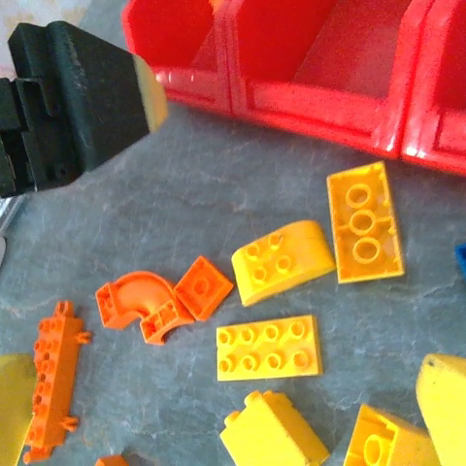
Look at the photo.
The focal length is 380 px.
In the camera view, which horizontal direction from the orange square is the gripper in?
right

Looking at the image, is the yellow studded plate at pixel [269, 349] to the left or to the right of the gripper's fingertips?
right

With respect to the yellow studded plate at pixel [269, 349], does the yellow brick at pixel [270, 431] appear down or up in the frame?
down

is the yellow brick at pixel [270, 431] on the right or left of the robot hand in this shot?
right

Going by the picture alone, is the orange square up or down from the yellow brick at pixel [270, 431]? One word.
up

